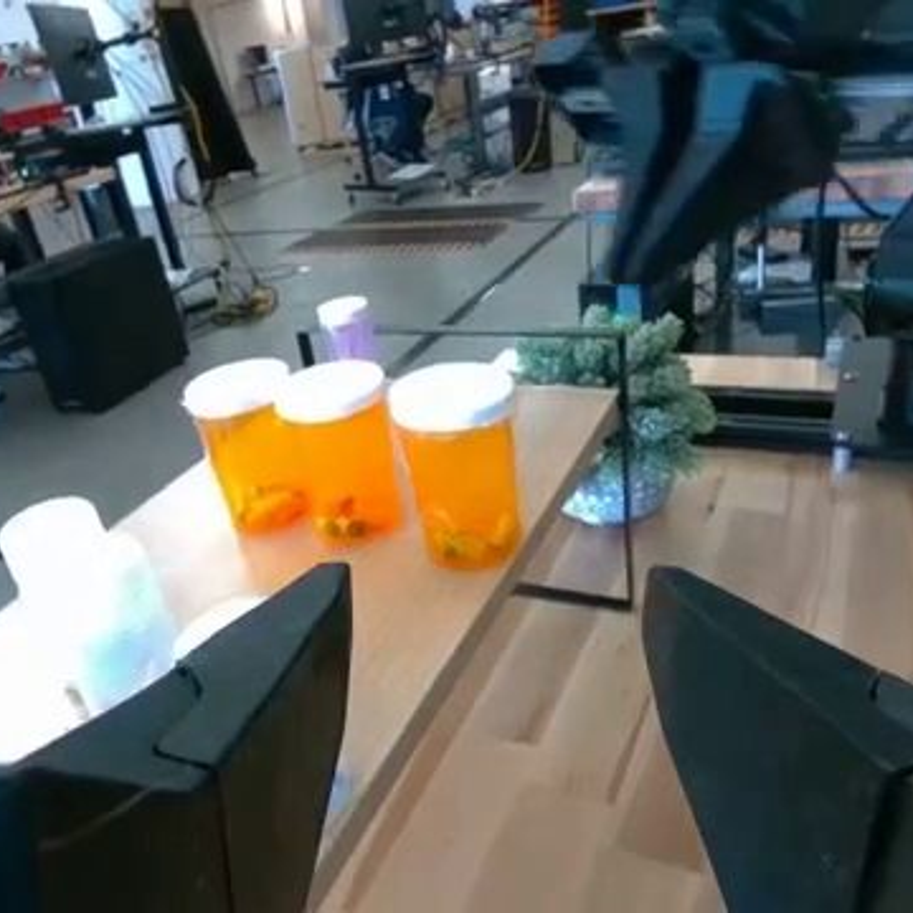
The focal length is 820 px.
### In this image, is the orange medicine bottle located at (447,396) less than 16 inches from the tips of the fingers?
yes

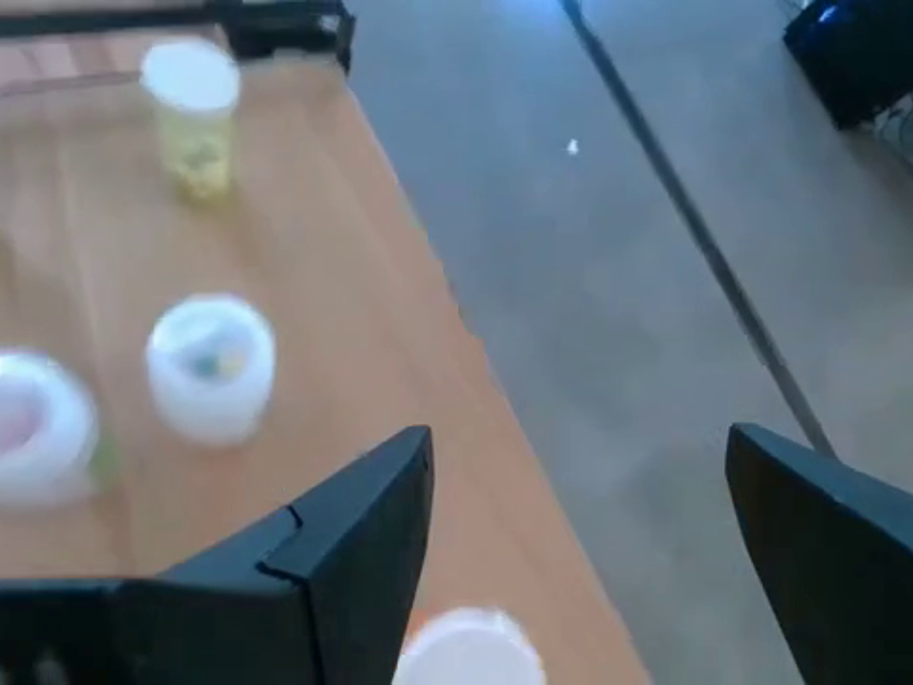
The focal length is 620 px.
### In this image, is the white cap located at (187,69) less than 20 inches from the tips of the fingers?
yes

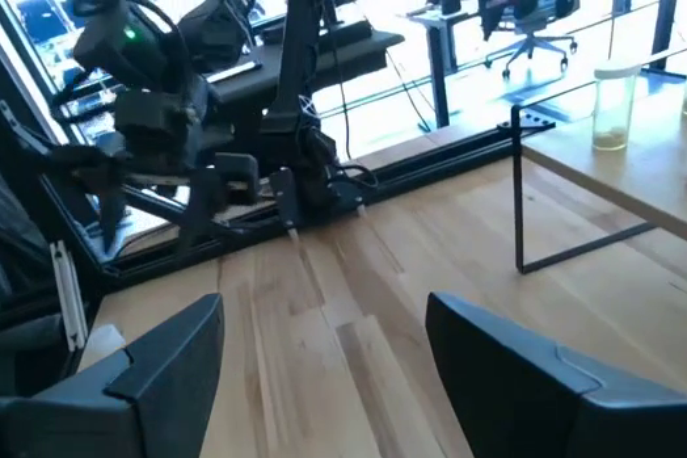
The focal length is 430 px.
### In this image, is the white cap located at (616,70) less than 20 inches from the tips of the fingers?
yes

